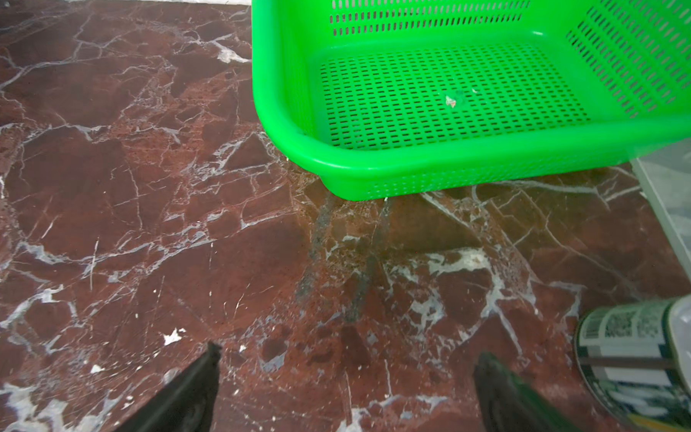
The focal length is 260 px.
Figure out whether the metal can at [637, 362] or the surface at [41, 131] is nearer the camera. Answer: metal can at [637, 362]
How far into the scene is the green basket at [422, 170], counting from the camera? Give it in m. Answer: 0.138
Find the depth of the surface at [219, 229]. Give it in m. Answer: 0.221
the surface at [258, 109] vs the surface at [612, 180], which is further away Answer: surface at [612, 180]
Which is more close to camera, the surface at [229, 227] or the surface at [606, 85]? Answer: surface at [229, 227]
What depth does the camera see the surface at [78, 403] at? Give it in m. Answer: 0.168
